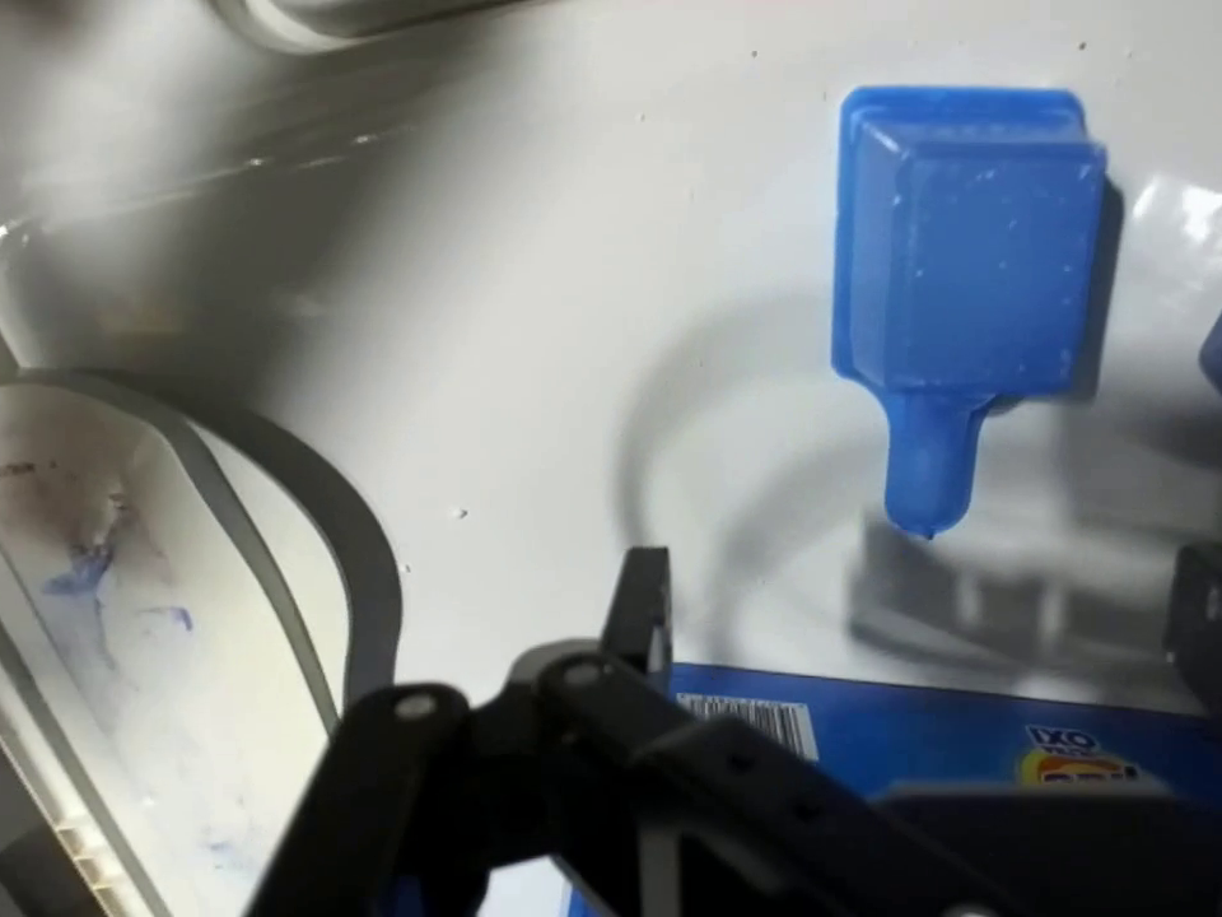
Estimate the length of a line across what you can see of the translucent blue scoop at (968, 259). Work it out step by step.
Physical span ≈ 12.1 cm
Edge pixels: (959, 520), (975, 88)
Apparent span = sqrt((975 - 959)^2 + (520 - 88)^2) = 432 px
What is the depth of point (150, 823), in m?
0.298
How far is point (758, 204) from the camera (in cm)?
24.6
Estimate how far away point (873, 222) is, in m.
0.220
